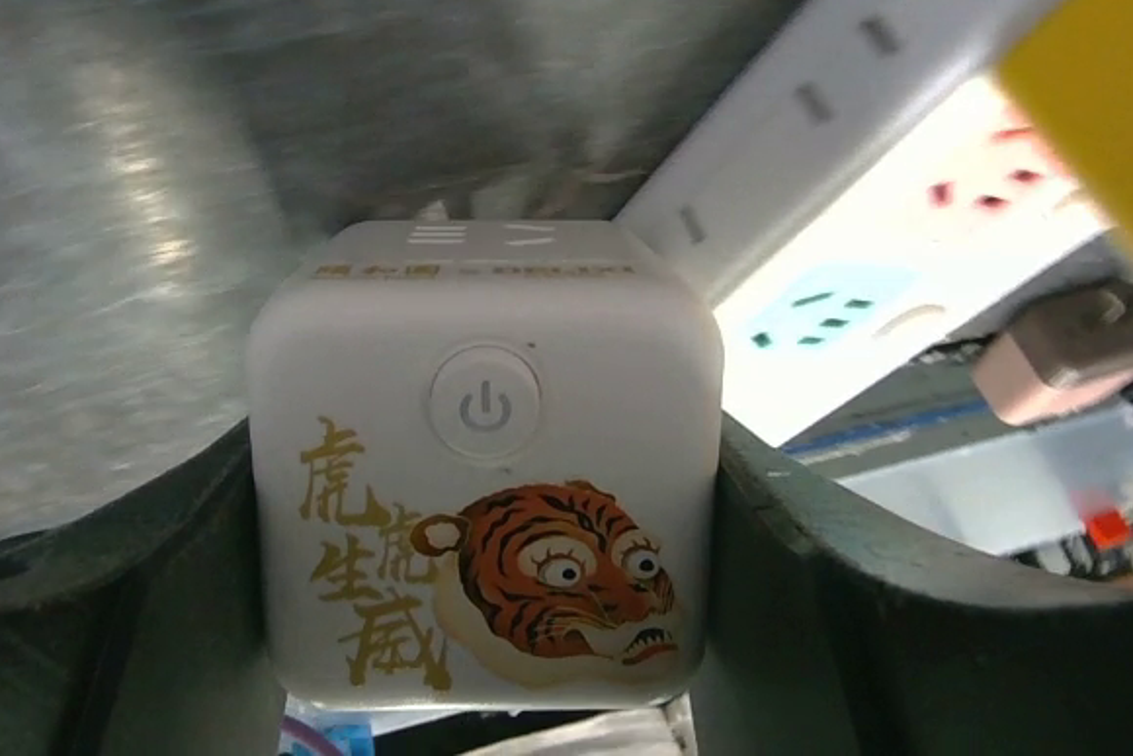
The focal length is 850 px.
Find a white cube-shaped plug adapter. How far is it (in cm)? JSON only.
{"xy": [487, 354], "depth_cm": 9.5}
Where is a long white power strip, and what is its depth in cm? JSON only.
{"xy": [860, 200], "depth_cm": 12.2}
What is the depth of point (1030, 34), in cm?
10.1
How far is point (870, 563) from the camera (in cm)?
7.2
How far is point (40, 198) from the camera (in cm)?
12.2
